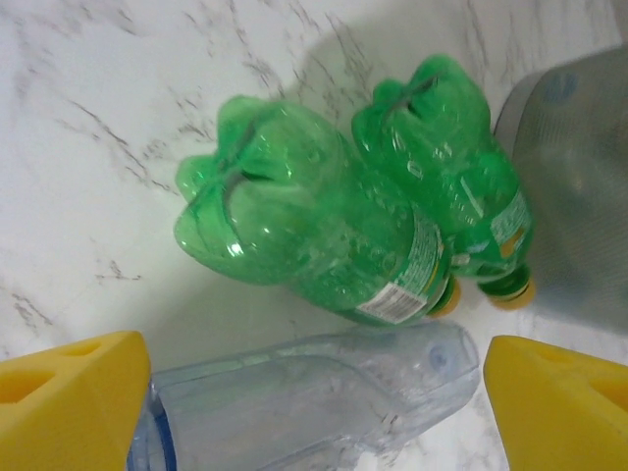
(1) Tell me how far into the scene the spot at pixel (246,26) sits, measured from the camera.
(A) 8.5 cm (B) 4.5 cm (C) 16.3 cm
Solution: C
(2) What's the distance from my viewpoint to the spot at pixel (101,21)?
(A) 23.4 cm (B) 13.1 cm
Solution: B
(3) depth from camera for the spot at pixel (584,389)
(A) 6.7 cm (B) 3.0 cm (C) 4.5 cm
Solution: A
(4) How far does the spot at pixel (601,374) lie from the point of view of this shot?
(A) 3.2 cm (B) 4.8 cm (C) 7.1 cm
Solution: C
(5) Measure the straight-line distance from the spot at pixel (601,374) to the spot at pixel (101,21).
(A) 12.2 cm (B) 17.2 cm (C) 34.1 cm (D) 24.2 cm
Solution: B
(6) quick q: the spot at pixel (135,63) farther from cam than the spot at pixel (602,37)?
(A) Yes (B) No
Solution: B
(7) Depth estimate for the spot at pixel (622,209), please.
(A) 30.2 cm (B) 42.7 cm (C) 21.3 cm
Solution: C
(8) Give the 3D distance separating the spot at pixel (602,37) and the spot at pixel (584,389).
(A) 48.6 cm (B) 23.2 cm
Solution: A
